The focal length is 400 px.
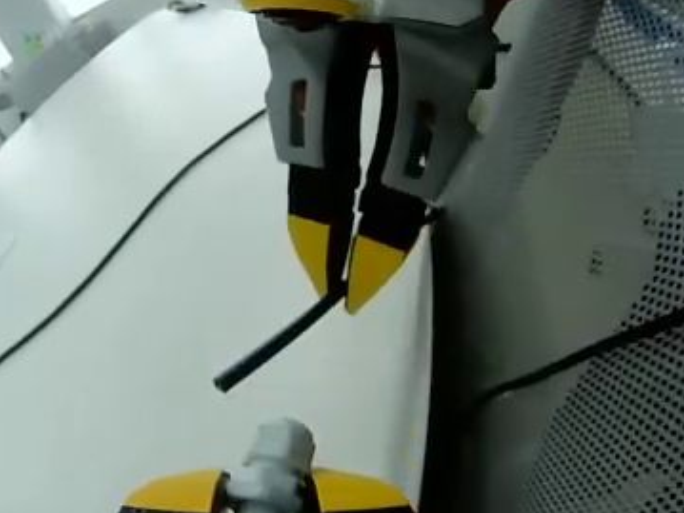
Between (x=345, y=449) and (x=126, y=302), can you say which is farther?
(x=126, y=302)

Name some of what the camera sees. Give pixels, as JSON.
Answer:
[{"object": "white cable gland", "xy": [271, 475]}]

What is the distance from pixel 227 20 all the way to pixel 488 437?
1.08 metres

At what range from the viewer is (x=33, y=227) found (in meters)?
0.46

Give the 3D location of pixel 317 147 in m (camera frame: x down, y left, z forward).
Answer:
(-0.042, 0.009, 0.152)

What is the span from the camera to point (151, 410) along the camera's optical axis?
0.790ft

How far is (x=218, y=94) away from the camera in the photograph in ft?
1.83

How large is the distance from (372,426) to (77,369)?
0.25m

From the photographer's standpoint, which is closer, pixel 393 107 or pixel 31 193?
pixel 393 107

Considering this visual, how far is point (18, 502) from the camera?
19.6 centimetres

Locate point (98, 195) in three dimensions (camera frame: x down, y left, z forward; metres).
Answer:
(-0.086, 0.312, 0.453)

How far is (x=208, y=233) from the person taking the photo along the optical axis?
34.8 centimetres

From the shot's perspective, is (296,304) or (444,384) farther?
(296,304)

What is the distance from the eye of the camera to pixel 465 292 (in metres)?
0.26

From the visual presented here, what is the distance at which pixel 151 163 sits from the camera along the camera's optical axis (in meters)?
0.47

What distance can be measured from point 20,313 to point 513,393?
472 mm

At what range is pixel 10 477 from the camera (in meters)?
0.21

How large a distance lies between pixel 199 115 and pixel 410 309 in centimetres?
43.0
